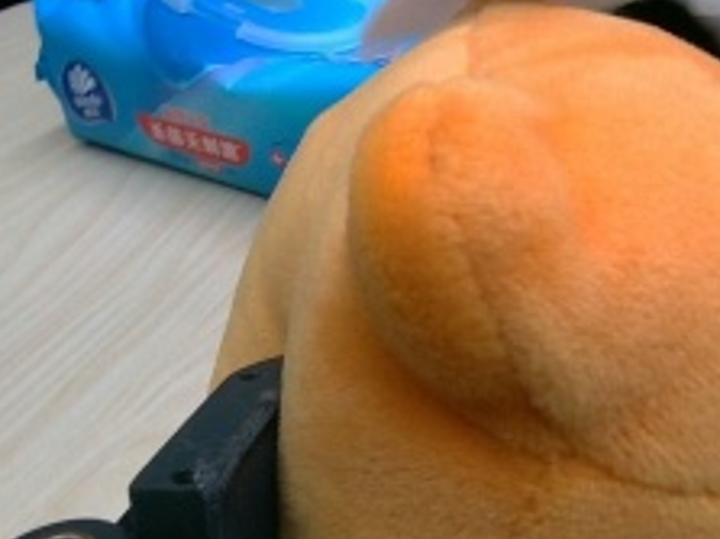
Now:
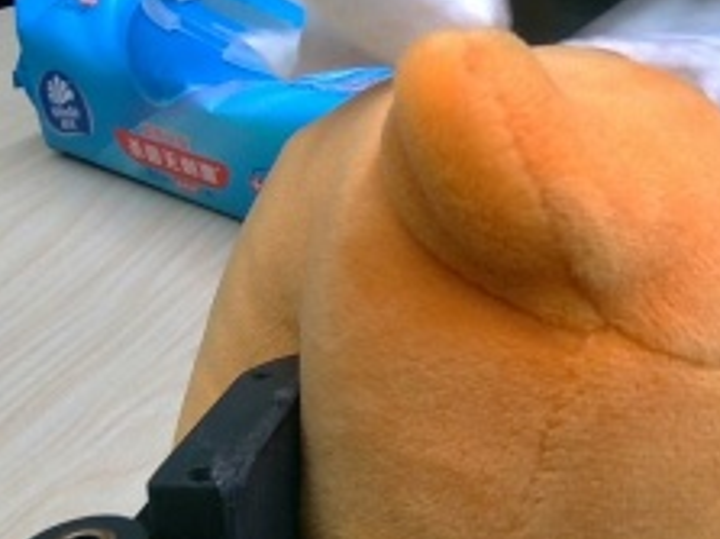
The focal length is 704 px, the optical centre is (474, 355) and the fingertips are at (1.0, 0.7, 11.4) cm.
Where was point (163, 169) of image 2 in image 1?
[185, 150]
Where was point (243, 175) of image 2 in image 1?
[264, 151]
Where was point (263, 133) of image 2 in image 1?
[283, 107]
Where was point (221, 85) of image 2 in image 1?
[237, 63]
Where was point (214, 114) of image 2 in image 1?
[232, 92]
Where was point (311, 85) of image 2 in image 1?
[324, 57]
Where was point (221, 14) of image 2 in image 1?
out of view
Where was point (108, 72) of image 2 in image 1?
[127, 58]
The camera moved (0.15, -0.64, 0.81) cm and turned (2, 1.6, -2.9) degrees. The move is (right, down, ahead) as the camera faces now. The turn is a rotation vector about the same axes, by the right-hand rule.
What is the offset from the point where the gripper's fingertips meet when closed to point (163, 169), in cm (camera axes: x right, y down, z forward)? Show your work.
Match in image 1: (185, 150)
Lens distortion: small
With the camera's turn undone = (185, 150) rotated by (-2, -1.6, 2.9) degrees = (175, 159)
Shift in x = 175 - 163 = 12 px
Pixels from centre = 175 - 474 = -299 px
Depth = (focal length · move right - pixels from centre · move ahead) / shift = (704 · 0.15 - (-299) · 0.81) / 12 = (105.6 - (-242.19)) / 12 = 347.79 / 12 = 29.0 cm
Right of the camera = (x - centre x) · depth / focal length = (163 - 474) · 29.0 / 704 = -12.8 cm
Down from the camera = (y - centre y) · depth / focal length = (169 - 355) · 29.0 / 704 = -7.7 cm
From the fingertips = (right, down, depth) - fingertips = (-12.8, -7.7, 29.0) - (1.0, 0.7, 11.4) = (-13.8, -8.4, 17.6) cm
Between the fingers? no
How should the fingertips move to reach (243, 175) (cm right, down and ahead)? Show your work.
Match in image 1: (264, 151)
Lens distortion: small, but the point shifts too little to triangulate reliably
Depth ≈ 26.8 cm
Right of the camera = (x - centre x) · depth / focal length = (243 - 474) · 26.8 / 704 = -8.8 cm
Down from the camera = (y - centre y) · depth / focal length = (175 - 355) · 26.8 / 704 = -6.9 cm
From the fingertips = (right, down, depth) - fingertips = (-8.8, -6.9, 26.8) - (1.0, 0.7, 11.4) = (-9.8, -7.6, 15.4) cm
Between the fingers? no
